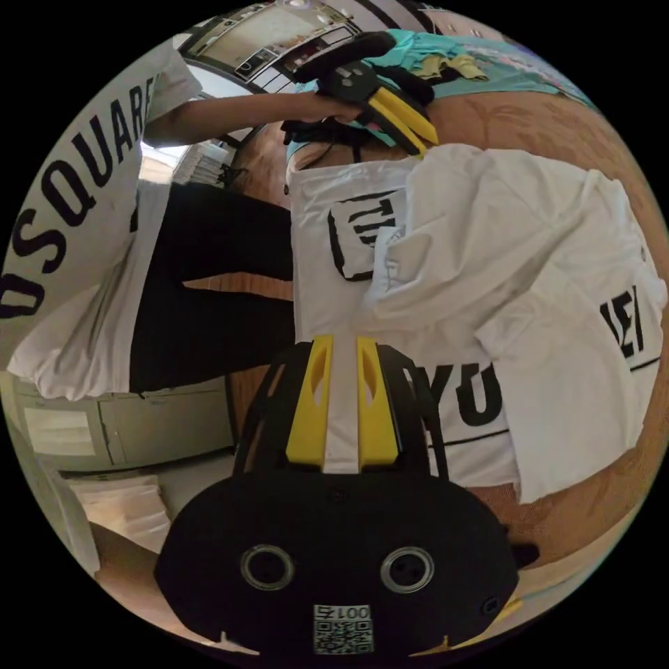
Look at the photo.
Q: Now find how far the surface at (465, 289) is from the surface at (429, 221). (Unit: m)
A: 0.089 m
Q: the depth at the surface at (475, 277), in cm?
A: 17.1 cm
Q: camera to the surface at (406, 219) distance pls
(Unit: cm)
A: 20.2 cm
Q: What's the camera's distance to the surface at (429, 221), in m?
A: 0.186 m
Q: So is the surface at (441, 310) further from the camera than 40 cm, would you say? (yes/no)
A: no
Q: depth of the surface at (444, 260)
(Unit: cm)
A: 18.1 cm
